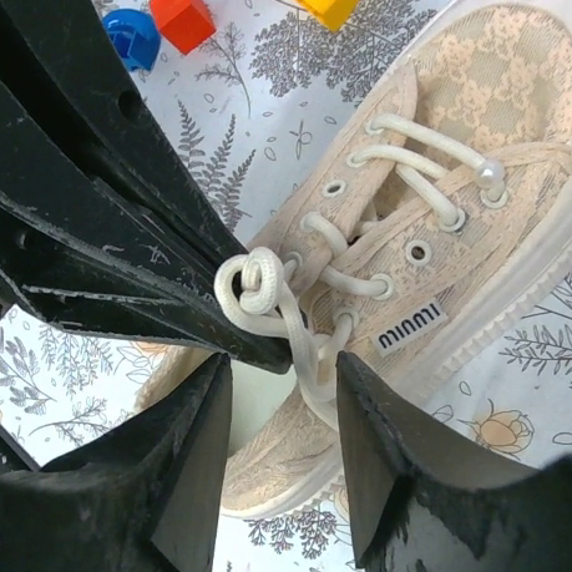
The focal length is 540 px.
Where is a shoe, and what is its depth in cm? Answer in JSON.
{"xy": [454, 204], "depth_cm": 17.2}
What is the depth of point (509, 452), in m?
0.21
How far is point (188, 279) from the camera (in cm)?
14.0
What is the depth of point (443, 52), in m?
0.20
